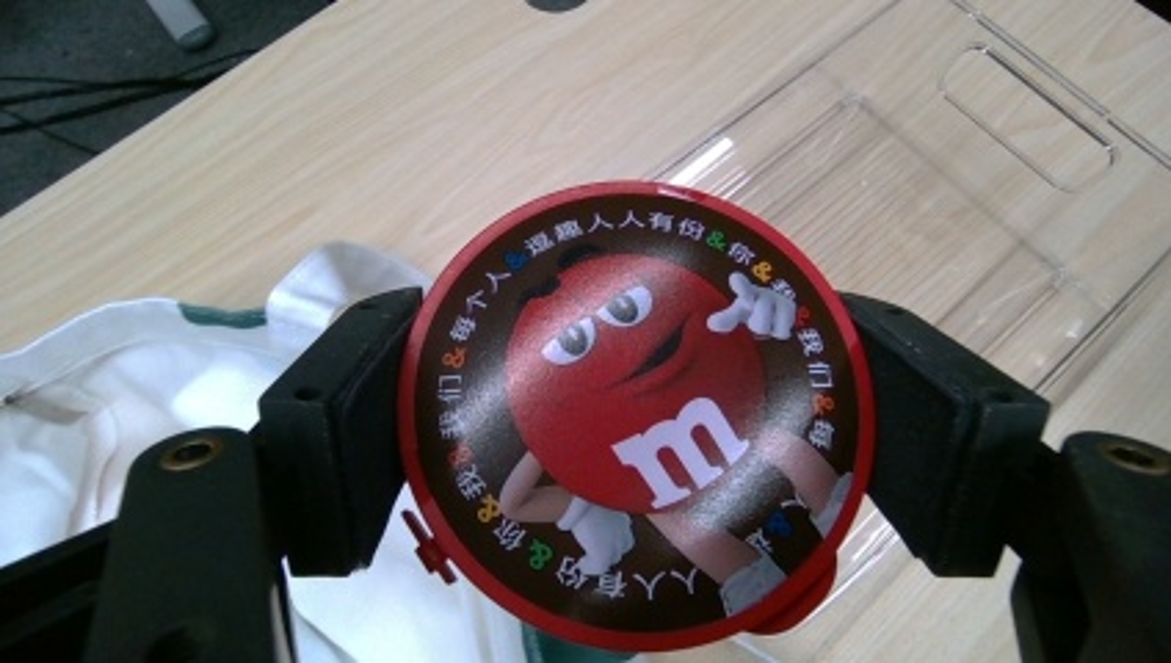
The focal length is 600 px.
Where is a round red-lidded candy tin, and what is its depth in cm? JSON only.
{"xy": [636, 407], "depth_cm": 7.0}
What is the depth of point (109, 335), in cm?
22.3
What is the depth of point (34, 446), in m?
0.239
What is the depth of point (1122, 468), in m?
0.063
